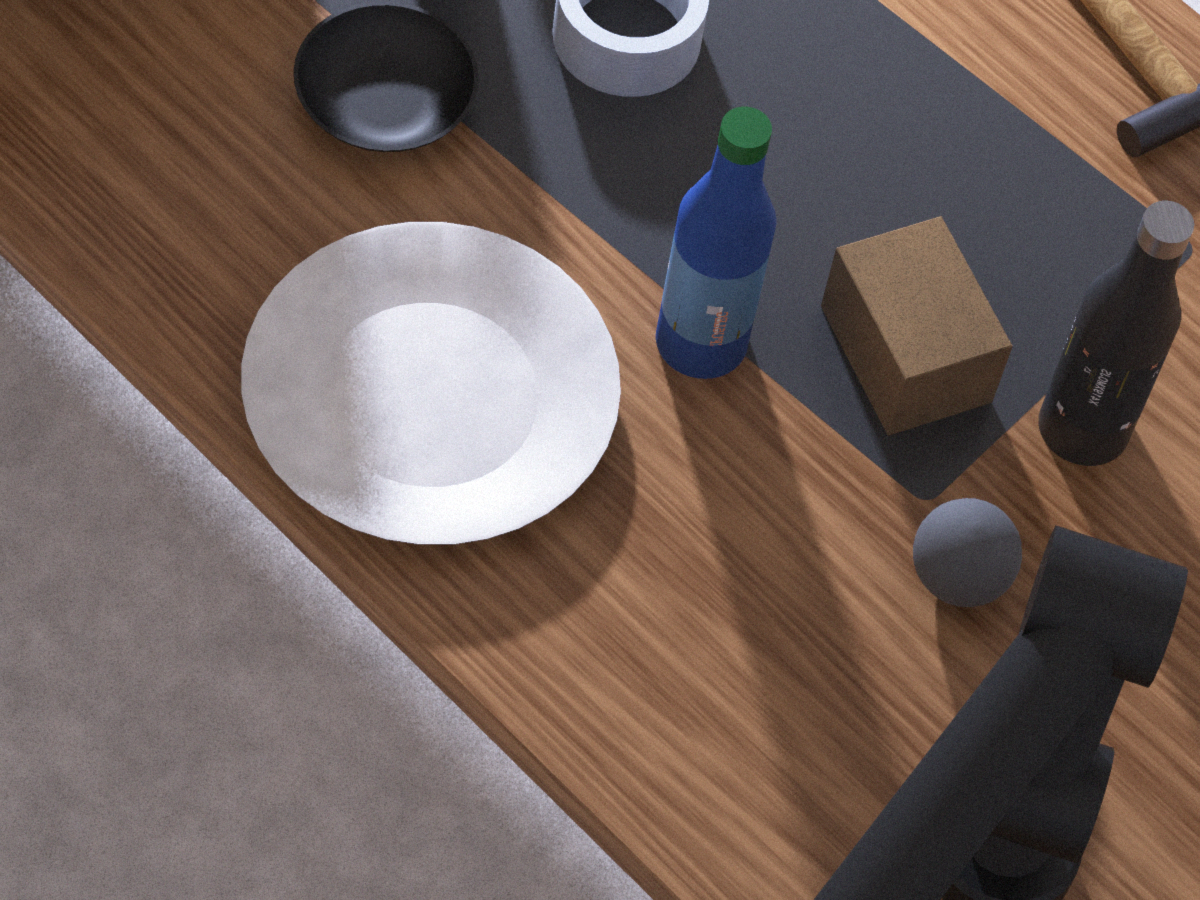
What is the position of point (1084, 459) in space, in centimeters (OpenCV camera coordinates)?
(30.8, 0.6, 209.2)

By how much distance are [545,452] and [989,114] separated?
41.6 cm

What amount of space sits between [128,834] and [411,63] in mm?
947

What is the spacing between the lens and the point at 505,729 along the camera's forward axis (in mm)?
1969

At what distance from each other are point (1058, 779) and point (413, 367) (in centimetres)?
51.3

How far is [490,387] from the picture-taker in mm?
2084

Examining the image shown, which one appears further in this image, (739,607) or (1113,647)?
(739,607)

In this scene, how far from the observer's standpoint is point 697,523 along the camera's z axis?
6.731 ft

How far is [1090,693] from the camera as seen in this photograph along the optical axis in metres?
1.756

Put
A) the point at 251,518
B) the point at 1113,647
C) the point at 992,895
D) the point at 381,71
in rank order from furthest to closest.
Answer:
the point at 251,518 → the point at 381,71 → the point at 992,895 → the point at 1113,647

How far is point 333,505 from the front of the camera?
6.606 feet

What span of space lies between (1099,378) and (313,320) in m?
0.495

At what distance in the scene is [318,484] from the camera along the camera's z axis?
6.638 feet

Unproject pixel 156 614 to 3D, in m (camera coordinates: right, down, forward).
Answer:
(-0.404, 0.150, 2.997)

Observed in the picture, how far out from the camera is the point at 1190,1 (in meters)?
3.469

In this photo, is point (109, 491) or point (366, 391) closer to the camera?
point (366, 391)

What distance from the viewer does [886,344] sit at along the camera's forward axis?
2050 millimetres
